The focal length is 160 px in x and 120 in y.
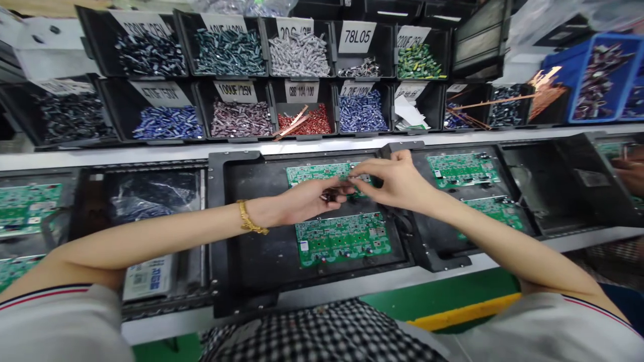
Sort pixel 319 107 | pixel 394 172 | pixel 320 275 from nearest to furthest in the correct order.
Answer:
pixel 394 172
pixel 320 275
pixel 319 107

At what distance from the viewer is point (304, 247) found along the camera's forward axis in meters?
0.269

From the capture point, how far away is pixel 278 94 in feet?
1.026

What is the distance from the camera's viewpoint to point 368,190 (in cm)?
21.2

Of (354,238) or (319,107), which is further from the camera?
(319,107)

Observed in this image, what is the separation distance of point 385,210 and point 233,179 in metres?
0.289

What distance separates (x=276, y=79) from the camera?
0.280 meters

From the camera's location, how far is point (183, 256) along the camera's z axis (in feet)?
1.128

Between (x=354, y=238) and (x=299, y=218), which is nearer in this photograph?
(x=299, y=218)

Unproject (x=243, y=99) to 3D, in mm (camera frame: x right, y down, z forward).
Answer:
(-150, -217, 312)

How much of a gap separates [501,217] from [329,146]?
416mm

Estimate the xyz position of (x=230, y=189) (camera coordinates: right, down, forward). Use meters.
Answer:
(-0.157, 0.018, 0.278)

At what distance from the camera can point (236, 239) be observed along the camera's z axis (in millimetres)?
261

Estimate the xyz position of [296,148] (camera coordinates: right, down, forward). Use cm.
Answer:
(-4.5, -8.6, 30.6)

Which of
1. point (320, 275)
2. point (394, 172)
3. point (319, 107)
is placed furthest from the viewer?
point (319, 107)

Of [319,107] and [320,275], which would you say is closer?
[320,275]

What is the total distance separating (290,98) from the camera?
32.5cm

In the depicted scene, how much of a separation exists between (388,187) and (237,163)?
26.0 cm

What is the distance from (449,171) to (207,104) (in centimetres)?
51.9

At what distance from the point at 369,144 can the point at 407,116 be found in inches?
5.23

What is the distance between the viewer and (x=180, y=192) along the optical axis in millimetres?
338

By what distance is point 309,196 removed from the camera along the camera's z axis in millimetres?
191

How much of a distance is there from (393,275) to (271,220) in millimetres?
249
